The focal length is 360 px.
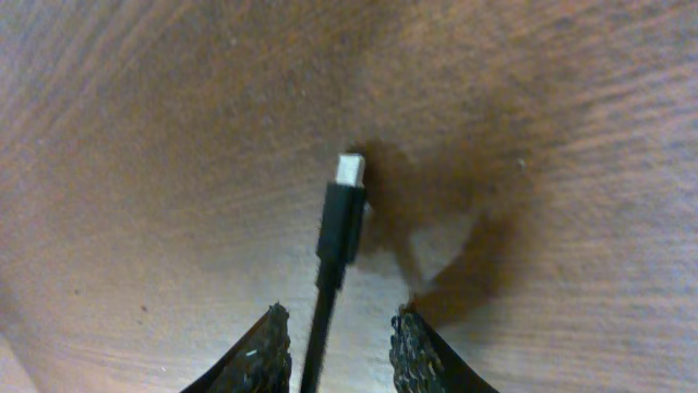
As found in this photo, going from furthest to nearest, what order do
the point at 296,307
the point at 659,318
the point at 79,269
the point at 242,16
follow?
the point at 79,269, the point at 296,307, the point at 242,16, the point at 659,318

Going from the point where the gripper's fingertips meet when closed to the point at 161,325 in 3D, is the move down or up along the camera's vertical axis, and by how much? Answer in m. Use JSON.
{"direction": "down", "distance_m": 0.041}

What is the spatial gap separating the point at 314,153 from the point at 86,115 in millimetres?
131

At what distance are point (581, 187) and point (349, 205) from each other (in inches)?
1.85

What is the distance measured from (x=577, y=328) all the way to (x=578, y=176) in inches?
1.35

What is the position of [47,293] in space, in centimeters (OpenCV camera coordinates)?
(-28.8, 9.4, 33.8)

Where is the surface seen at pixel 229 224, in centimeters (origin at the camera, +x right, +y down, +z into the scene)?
(-4.3, 1.1, 13.1)

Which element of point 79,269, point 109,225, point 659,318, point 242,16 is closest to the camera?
point 659,318

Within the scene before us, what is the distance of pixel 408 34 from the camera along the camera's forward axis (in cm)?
7.2

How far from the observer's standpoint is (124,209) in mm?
175

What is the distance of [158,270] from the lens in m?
0.179

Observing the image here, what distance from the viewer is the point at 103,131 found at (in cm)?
15.9

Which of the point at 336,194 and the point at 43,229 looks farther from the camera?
the point at 43,229

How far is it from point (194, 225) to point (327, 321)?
83mm

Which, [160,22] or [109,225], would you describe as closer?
[160,22]

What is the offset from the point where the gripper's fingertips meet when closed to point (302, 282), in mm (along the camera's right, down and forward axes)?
(-14, -5, 25)

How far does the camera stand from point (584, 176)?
65 millimetres

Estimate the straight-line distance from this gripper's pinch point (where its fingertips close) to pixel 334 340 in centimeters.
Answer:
3.1

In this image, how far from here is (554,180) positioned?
0.068 meters

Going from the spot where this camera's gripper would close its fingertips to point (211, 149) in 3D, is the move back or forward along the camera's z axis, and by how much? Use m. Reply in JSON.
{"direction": "forward", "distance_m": 0.026}

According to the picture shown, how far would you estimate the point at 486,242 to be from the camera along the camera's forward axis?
3.12 inches

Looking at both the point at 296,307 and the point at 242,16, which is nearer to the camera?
the point at 242,16

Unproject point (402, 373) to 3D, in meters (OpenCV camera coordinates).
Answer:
(0.015, 0.045, 0.090)

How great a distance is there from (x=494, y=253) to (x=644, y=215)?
28mm

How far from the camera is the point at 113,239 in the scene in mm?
197

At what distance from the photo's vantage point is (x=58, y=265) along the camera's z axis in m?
0.281
